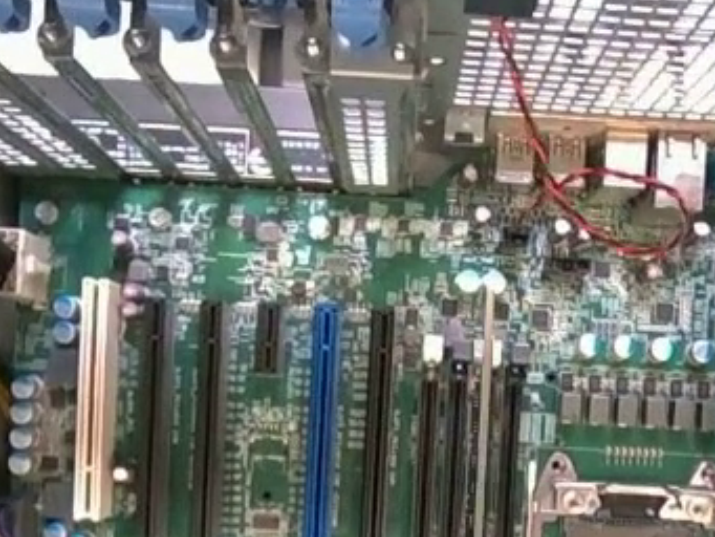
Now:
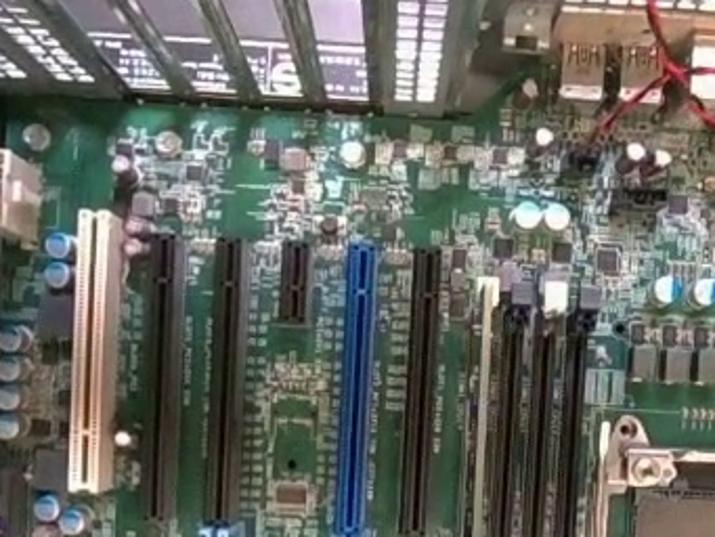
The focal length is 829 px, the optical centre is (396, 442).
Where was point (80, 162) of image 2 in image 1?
[84, 234]
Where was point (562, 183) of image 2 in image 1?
[501, 252]
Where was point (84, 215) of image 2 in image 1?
[88, 282]
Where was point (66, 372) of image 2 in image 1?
[71, 415]
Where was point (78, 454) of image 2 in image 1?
[82, 487]
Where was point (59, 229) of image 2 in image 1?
[66, 292]
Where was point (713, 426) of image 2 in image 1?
[633, 462]
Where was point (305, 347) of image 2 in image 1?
[278, 393]
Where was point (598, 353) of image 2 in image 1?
[532, 399]
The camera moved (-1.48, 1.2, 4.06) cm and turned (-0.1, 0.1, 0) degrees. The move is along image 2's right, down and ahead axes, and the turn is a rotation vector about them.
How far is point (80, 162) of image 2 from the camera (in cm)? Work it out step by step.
In image 1: (84, 234)
Lens distortion: small
With the camera's turn undone = (84, 234) rotated by (0.1, -0.1, 0) degrees = (82, 232)
Disparity in y = 232 − 162 = 70 px
Pixels from centre = 232 − 442 = -210 px
Depth = (focal length × move down − pixels from centre × move ahead) / disparity = (829 × 1.2 − (-210) × 4.06) / 70 = (994.8 − (-852.6)) / 70 = 1847.4 / 70 = 26.4 cm
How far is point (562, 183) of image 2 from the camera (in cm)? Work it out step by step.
In image 1: (501, 252)
Lens distortion: small
With the camera's turn undone = (501, 252) rotated by (0.1, -0.1, 0) degrees = (500, 251)
Disparity in y = 251 − 183 = 68 px
Pixels from centre = 251 − 442 = -191 px
Depth = (focal length × move down − pixels from centre × move ahead) / disparity = (829 × 1.2 − (-191) × 4.06) / 68 = (994.8 − (-775.46)) / 68 = 1770.26 / 68 = 26.0 cm
